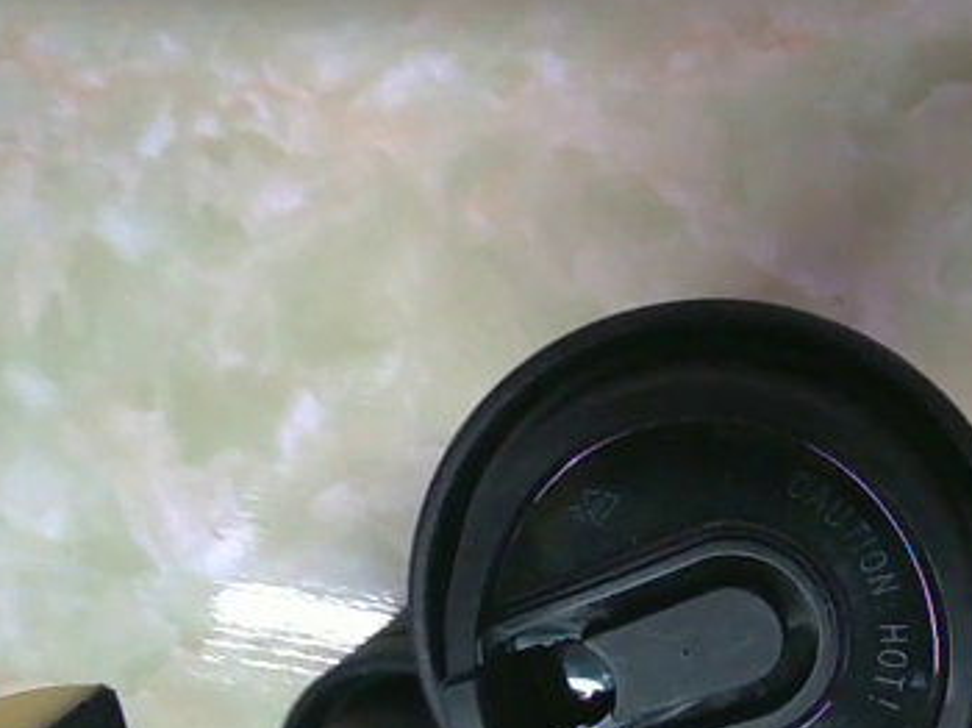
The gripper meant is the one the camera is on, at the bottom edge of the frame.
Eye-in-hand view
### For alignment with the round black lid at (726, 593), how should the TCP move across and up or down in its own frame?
right 1.2 cm, down 2.0 cm

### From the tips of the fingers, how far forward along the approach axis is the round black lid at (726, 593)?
4.2 cm

